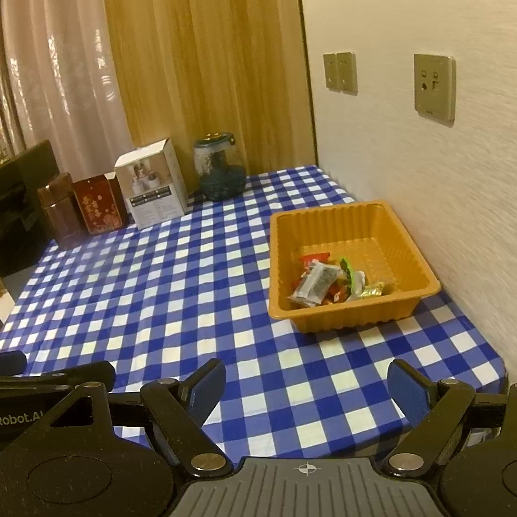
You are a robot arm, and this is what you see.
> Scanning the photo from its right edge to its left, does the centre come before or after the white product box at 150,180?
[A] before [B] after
[A] before
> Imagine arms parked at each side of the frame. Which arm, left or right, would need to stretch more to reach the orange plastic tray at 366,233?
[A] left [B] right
[A] left
